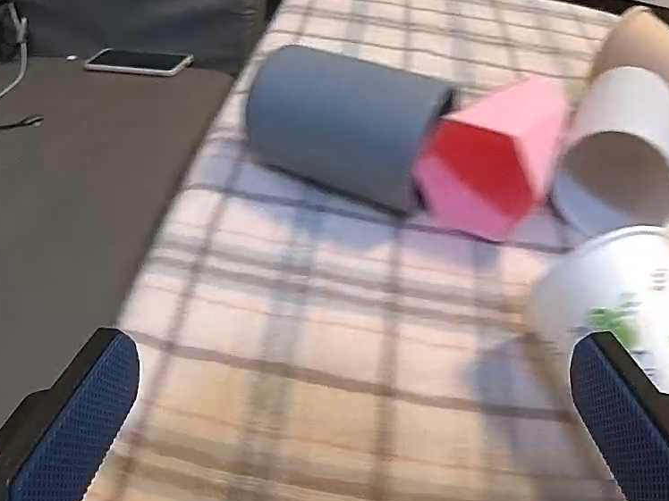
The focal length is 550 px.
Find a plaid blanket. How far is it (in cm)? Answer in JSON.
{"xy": [351, 459], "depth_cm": 18.6}
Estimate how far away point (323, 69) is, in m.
0.274
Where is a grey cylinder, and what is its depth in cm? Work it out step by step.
Position in the image: (335, 121)
Opposite edges: (321, 185), (363, 59)
Size in the image = √((363 − 321)² + (185 − 59)²) = 133 px
Actual size ≈ 6.8 cm
Distance = focal length × actual size / size in the image = 550 × 6.8 / 133 = 28.1 cm
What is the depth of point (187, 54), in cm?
82.4
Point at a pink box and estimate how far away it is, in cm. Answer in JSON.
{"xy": [485, 169], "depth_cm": 26.1}
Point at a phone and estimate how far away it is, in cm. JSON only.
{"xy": [112, 60], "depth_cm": 80.5}
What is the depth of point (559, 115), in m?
0.291
